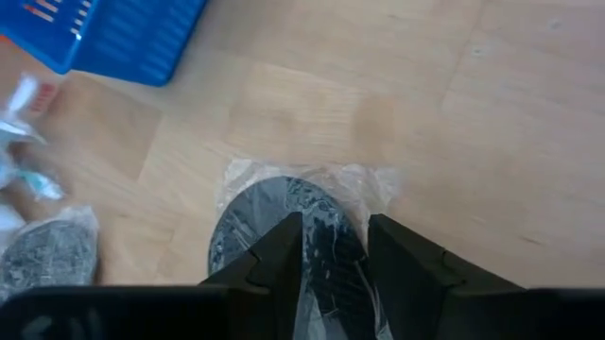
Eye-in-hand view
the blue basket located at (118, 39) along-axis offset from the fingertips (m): 0.032
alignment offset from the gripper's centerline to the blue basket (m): left: 0.082, then up: 0.063
